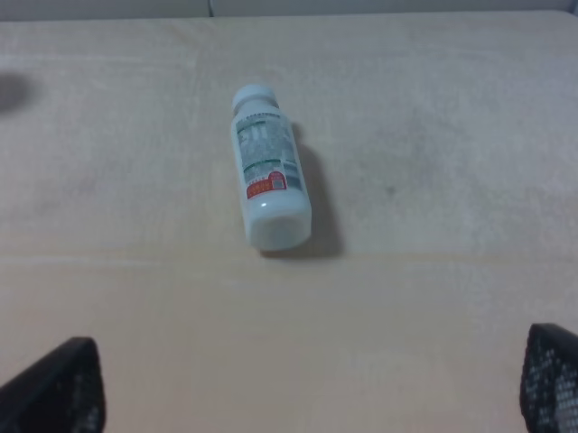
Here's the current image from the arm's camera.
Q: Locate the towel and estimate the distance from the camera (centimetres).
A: not visible
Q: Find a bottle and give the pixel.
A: (269, 169)
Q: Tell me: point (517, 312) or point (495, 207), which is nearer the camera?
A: point (517, 312)
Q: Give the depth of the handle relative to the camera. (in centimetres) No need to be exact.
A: not visible
